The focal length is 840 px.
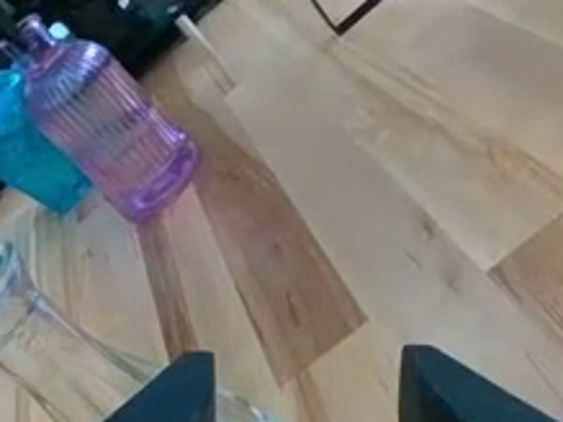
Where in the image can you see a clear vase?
[11, 328]

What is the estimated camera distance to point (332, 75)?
0.49 meters

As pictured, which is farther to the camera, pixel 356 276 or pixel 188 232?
pixel 188 232

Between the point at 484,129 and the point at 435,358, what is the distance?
0.27 m

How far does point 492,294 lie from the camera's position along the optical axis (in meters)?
0.29

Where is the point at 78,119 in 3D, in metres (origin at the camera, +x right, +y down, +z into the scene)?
(-0.115, -0.051, 0.466)

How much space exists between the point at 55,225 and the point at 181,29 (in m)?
0.22

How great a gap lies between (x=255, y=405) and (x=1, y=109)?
318 mm

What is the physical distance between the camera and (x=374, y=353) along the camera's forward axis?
1.010 ft

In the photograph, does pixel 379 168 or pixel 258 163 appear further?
pixel 258 163

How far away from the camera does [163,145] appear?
491 millimetres

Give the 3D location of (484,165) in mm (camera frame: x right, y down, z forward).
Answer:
(82, -18, 346)

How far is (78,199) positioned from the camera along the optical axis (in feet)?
1.96

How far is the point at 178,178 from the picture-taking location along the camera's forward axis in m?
0.50

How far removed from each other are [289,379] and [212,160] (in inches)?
8.24

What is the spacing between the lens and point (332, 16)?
1.786 feet

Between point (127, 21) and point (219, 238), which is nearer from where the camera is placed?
point (219, 238)

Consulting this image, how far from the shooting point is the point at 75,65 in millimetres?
461
